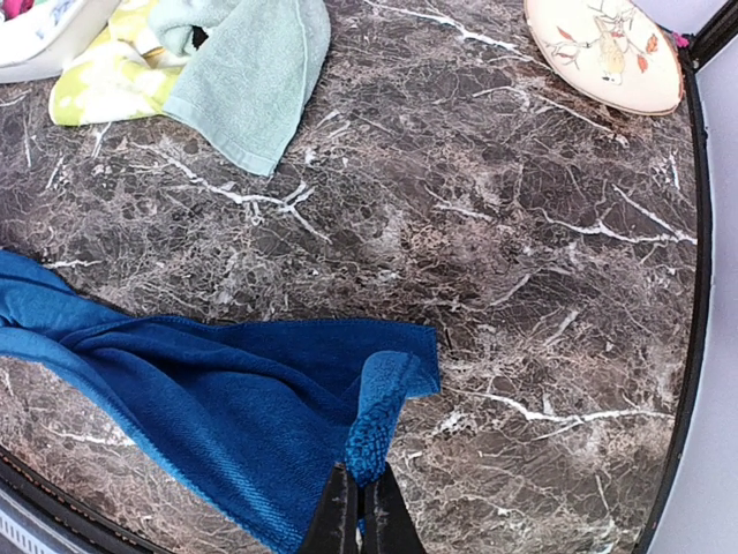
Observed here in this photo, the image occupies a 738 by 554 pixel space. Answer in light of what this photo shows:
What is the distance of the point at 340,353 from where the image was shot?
275 millimetres

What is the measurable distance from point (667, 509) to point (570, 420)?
0.17 meters

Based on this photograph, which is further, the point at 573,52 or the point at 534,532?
the point at 573,52

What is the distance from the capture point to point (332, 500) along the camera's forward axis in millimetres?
74

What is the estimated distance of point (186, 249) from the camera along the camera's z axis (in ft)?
1.03

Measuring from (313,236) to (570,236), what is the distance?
0.713 ft

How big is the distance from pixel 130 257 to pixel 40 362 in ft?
0.51

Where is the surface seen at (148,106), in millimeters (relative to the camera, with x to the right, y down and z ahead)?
(-205, -167, 324)

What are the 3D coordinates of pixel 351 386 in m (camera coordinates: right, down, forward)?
(-0.005, 0.073, 0.260)

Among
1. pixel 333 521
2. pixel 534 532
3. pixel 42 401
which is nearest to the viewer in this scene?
pixel 333 521

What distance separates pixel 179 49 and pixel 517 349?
0.41 m

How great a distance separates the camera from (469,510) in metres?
0.27

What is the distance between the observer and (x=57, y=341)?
282mm

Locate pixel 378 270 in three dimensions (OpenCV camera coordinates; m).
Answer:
(0.016, -0.006, 0.306)

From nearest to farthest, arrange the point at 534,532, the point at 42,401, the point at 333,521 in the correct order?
the point at 333,521 → the point at 534,532 → the point at 42,401

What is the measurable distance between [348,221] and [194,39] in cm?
23.7

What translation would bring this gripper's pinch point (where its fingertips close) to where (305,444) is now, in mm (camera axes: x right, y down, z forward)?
(-33, 50, 133)

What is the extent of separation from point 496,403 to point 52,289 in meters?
0.41

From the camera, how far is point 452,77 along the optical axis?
13.00 inches

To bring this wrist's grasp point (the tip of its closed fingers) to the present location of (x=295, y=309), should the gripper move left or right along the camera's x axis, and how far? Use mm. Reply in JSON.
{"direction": "left", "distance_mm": 49}

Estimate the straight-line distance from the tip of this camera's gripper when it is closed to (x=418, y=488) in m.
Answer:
0.22

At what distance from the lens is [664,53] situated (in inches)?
12.15

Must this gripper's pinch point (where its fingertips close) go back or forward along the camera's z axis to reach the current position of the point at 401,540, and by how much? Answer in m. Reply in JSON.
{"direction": "back", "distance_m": 0.033}

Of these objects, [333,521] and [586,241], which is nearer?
[333,521]

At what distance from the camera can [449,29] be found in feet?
1.11

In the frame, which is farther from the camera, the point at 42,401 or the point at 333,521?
the point at 42,401

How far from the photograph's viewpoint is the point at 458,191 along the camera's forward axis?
31.3 cm
